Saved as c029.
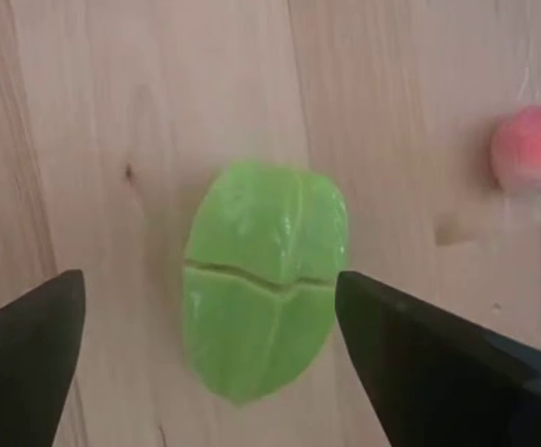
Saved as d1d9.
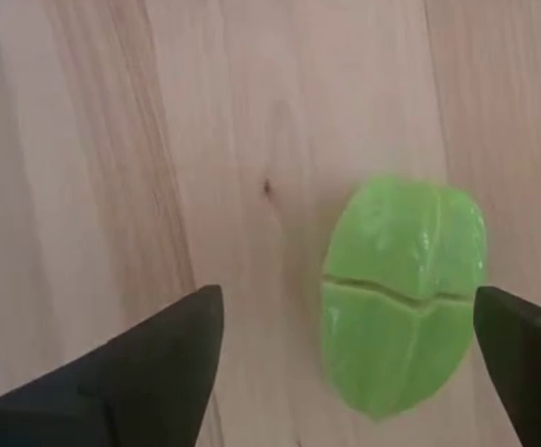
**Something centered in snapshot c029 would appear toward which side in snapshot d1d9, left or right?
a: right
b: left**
a

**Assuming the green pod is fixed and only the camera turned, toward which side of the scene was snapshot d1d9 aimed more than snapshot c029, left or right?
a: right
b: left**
b

